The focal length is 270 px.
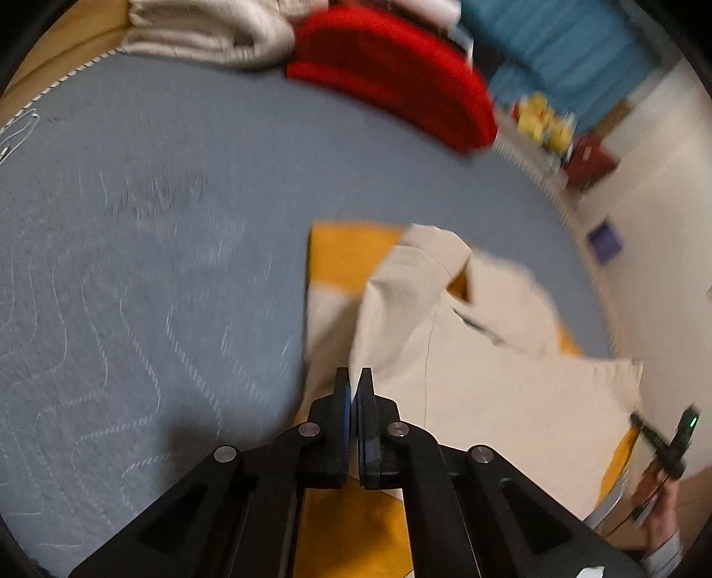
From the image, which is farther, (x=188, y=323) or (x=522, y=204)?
(x=522, y=204)

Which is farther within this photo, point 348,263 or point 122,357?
point 348,263

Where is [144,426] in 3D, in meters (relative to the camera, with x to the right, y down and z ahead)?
(-0.151, 0.089, 0.139)

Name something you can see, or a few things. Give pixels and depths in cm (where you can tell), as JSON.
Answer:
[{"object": "beige garment", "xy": [490, 356]}, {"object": "grey quilted bed", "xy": [134, 267], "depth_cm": 18.2}, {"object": "yellow board", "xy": [352, 254], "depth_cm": 26.1}]

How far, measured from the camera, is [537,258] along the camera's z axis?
58.4 cm

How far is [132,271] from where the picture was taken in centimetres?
17.9

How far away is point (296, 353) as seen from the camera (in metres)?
0.221

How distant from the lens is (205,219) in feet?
0.770

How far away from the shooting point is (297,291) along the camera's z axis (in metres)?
0.247

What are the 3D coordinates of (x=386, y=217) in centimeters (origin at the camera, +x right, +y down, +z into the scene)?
(4.3, -11.5, 35.9)

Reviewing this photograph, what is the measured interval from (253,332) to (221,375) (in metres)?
0.045

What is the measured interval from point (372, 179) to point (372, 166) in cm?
3.7

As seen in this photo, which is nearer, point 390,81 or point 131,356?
point 131,356

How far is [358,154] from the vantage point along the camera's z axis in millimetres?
411

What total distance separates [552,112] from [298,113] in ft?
4.618

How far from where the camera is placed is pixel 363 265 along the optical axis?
0.851ft

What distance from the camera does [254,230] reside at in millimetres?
256

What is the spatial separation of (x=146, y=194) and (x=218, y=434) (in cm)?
24.8
